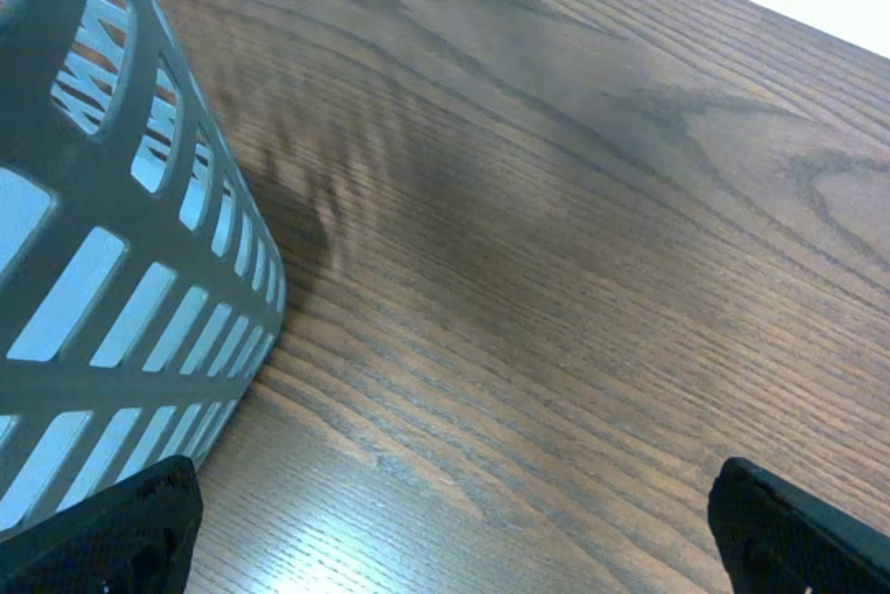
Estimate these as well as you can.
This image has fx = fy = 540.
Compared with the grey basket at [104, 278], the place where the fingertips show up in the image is lower.
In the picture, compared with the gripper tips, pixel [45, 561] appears lower.
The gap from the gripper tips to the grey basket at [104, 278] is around 7.4cm.
